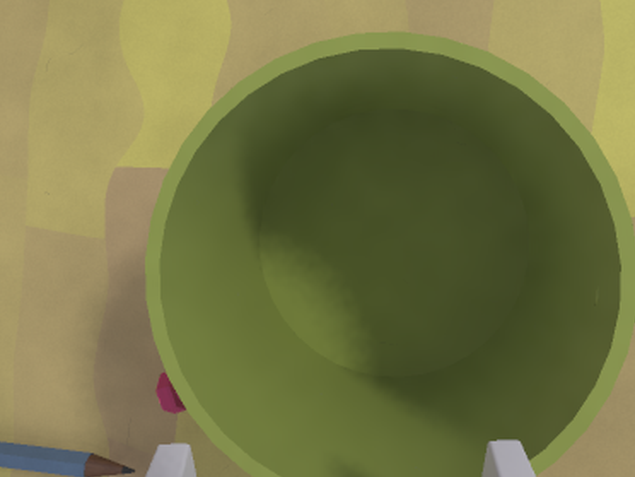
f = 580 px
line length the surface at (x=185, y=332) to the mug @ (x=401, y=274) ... 8.4 centimetres
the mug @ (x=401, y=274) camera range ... 18.7 centimetres
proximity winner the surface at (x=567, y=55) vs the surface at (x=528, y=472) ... the surface at (x=528, y=472)
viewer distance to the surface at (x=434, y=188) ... 18.3 centimetres
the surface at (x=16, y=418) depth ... 21.6 centimetres
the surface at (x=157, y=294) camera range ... 11.6 centimetres
